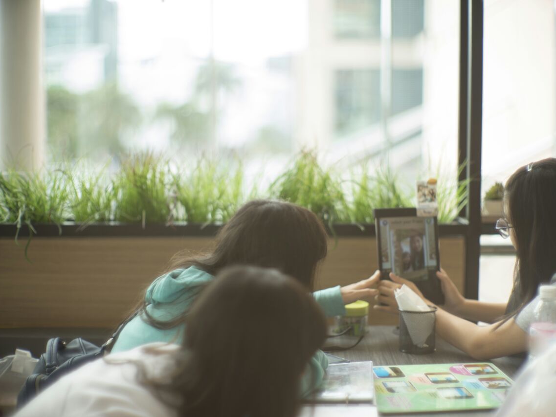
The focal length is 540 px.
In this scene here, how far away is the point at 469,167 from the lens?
2.30 metres

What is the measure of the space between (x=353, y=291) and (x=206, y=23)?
203 inches

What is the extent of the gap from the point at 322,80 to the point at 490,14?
4.93 m

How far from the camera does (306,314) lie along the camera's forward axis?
834mm

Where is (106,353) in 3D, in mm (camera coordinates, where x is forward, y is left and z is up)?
(1517, 477, -403)

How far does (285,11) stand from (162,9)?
153cm

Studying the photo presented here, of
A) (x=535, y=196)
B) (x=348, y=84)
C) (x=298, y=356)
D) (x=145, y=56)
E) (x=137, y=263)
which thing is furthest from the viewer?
(x=348, y=84)

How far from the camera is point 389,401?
1.22 meters

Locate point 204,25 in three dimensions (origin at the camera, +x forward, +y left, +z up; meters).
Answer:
(6.25, 0.84, 2.11)

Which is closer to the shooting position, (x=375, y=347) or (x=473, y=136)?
(x=375, y=347)

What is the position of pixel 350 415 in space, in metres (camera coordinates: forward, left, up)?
(1.15, -0.15, -0.44)

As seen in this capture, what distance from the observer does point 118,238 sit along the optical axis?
2.28 metres

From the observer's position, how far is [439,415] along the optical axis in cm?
115

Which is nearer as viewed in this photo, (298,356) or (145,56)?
(298,356)

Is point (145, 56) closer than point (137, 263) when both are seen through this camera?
No

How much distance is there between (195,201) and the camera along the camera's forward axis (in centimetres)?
234

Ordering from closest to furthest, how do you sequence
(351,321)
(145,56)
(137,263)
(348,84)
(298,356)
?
(298,356), (351,321), (137,263), (145,56), (348,84)

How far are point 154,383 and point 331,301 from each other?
99 cm

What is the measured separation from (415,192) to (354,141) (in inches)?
245

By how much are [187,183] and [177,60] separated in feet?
16.1

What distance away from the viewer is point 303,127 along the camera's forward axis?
8433mm

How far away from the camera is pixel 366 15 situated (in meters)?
8.36

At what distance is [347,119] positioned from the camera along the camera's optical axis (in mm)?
8602
